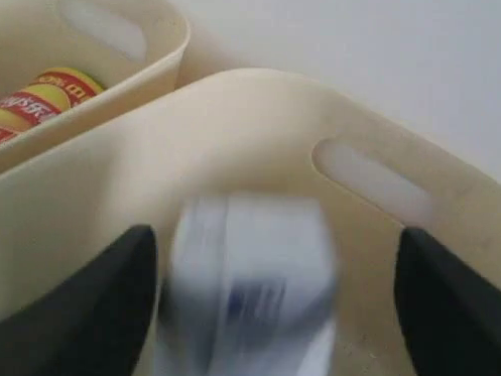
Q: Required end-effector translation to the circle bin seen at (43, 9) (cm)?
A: Shift 16.2 centimeters left, 2.8 centimeters up and 25.1 centimeters forward.
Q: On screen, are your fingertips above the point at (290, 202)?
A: No.
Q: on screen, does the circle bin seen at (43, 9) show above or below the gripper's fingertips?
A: The circle bin seen at (43, 9) appears above the gripper's fingertips in the picture.
